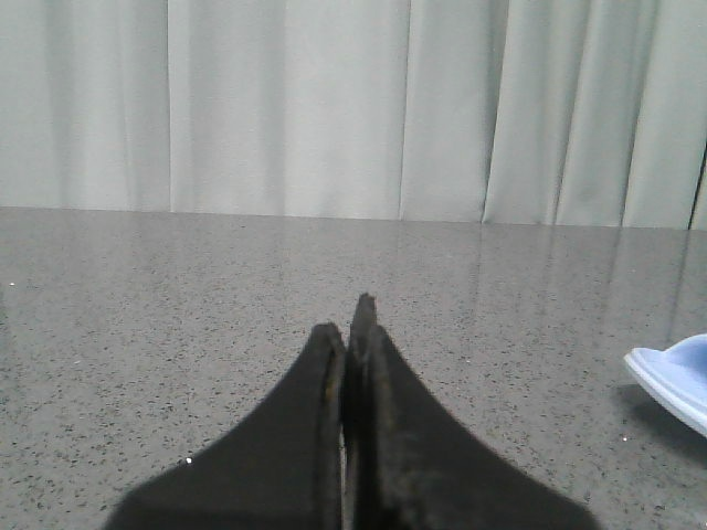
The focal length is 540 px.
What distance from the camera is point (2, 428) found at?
0.281 metres

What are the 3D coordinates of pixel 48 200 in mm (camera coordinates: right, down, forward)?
(-419, -55, 746)

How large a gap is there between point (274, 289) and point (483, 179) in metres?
0.384

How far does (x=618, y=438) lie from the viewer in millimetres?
291

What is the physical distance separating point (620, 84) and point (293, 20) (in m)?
0.438

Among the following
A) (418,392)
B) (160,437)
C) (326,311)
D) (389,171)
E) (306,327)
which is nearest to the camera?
(418,392)

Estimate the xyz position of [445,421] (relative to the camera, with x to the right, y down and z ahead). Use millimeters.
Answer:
(13, 27, 80)

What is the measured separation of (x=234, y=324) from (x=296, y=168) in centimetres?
36.6

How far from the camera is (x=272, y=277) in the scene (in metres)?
0.518

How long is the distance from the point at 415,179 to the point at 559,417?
47.7 cm

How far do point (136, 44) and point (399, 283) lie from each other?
46.4cm

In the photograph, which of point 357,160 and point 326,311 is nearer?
point 326,311

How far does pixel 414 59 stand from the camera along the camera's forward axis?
27.66 inches

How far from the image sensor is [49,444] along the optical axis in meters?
0.271

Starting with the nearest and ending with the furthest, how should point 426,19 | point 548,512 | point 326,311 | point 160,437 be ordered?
point 548,512
point 160,437
point 326,311
point 426,19

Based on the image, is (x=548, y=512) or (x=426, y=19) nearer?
(x=548, y=512)

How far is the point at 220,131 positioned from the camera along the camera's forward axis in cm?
72.5

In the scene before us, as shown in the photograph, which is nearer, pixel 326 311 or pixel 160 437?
pixel 160 437

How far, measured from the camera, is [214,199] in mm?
752

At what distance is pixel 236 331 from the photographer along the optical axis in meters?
0.401

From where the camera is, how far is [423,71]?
707 mm

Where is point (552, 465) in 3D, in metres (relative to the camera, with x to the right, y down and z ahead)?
(0.098, 0.111, 0.269)

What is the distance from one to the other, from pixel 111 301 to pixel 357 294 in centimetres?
20.5
